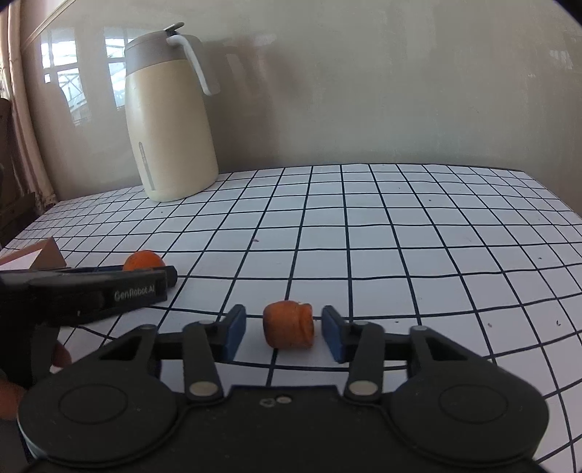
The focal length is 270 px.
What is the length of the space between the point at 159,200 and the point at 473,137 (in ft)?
1.817

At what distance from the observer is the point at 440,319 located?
0.159 m

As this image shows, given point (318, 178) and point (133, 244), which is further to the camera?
point (318, 178)

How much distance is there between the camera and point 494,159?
1.257ft

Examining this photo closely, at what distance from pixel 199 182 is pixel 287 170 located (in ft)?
0.468

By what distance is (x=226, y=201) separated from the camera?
14.29 inches

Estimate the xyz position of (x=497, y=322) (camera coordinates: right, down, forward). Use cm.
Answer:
(14.9, 5.2, 14.3)

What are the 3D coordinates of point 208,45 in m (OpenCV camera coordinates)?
(-0.136, -0.357, 0.366)

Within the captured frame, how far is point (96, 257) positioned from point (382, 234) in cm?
34.1

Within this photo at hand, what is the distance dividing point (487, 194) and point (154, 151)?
479 millimetres

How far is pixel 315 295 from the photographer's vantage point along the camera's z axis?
198 mm

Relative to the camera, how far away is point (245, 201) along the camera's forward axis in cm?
35.5

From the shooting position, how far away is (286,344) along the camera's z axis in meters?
0.145

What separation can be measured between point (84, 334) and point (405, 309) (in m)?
0.262

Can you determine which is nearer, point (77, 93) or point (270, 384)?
point (270, 384)

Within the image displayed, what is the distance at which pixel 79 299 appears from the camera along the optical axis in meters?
0.100

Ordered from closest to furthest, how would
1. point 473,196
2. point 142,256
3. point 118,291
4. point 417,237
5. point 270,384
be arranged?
point 118,291 → point 270,384 → point 142,256 → point 417,237 → point 473,196

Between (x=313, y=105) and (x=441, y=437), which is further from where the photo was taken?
(x=313, y=105)

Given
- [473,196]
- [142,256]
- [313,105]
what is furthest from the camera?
[313,105]

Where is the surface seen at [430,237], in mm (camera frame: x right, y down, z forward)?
(140, -11, 237)

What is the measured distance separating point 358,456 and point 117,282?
130 mm

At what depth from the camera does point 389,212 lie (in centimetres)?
28.4

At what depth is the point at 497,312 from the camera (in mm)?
149
